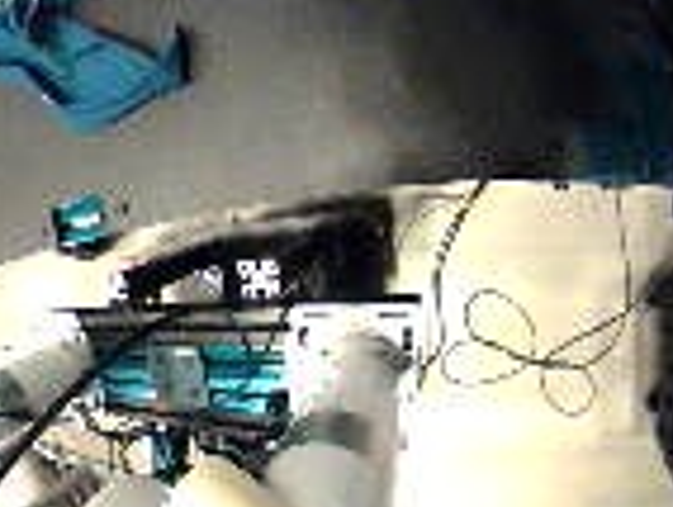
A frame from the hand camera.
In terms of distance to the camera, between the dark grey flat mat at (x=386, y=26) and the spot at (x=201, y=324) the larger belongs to the spot at (x=201, y=324).
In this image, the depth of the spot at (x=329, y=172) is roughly 28.4 cm.
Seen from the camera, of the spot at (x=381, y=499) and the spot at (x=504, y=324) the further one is the spot at (x=504, y=324).
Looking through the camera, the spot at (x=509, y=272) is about 108.5 cm away.
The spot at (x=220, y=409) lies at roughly 44.1 cm from the camera.
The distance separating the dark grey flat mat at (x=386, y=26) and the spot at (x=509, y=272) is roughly 97.2 cm.
